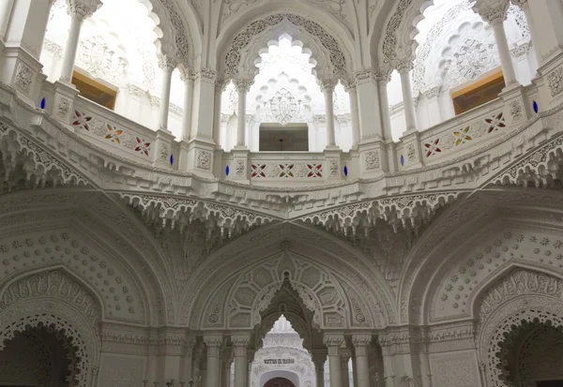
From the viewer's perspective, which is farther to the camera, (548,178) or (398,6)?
(398,6)

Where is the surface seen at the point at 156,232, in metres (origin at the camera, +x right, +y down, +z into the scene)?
(-2.20, 0.69, 8.98)

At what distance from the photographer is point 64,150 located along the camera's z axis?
23.8 ft

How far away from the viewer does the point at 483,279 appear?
8742 millimetres

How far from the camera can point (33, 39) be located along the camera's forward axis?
7.55 metres

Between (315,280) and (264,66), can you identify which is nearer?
(315,280)

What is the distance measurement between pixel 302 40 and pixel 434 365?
23.1 feet

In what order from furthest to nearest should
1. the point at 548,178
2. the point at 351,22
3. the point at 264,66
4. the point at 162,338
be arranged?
1. the point at 264,66
2. the point at 351,22
3. the point at 162,338
4. the point at 548,178

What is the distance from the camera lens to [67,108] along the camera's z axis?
8.03 meters

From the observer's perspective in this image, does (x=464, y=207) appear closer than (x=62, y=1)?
Yes

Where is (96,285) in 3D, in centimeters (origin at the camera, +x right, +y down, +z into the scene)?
(-315, 156, 870)

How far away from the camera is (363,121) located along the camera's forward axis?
985 cm

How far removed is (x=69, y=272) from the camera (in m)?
8.36

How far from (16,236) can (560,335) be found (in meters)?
9.54

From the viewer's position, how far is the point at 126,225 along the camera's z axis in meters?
8.72

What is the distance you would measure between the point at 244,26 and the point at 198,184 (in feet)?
13.5

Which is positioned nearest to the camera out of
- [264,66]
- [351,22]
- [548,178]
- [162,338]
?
[548,178]

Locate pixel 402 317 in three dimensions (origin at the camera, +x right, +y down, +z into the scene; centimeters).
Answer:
(215, 221, 912)

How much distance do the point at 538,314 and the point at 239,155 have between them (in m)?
5.77

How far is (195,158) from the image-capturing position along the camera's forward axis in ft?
30.5

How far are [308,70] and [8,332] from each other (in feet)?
32.4

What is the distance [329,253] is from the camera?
381 inches

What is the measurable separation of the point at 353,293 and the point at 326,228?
1.45 meters
